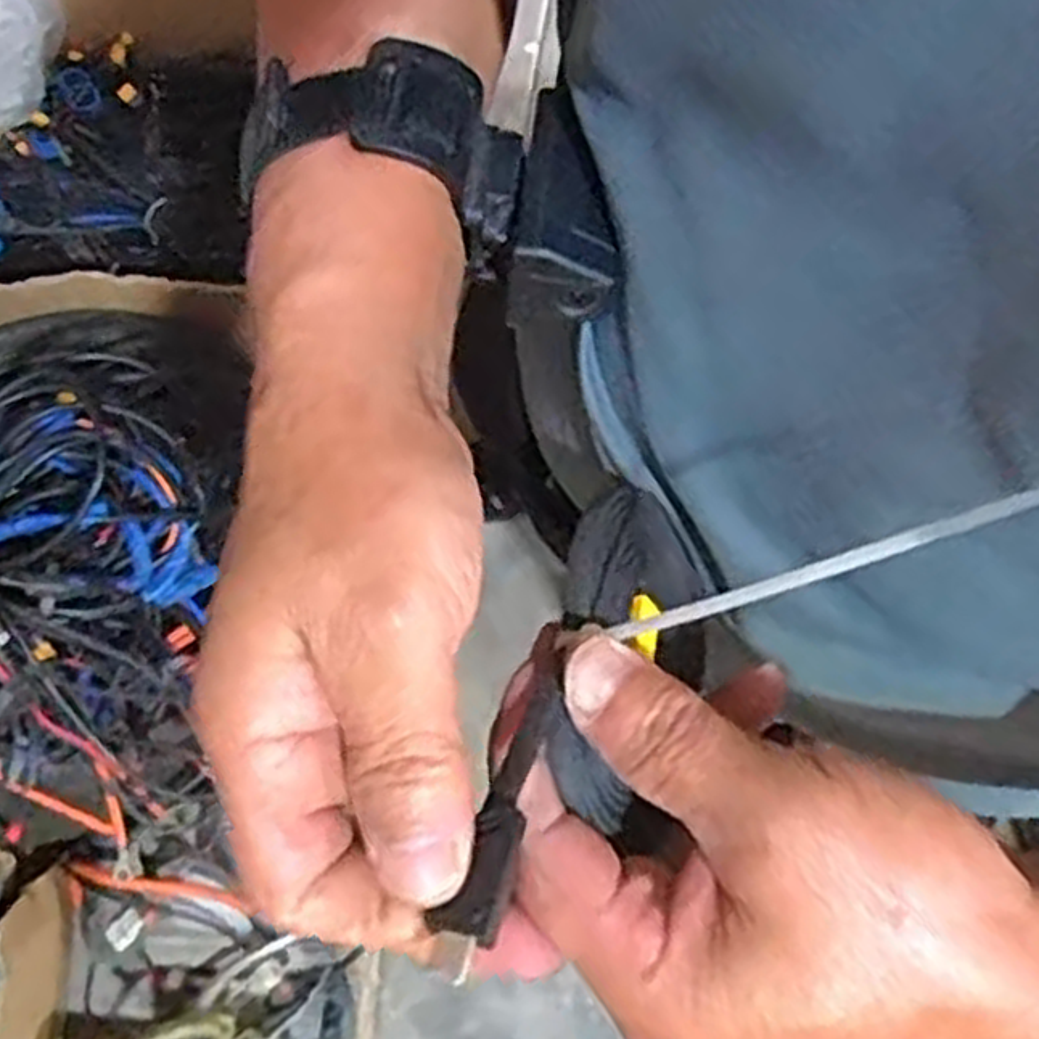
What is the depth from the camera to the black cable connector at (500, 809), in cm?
25.2
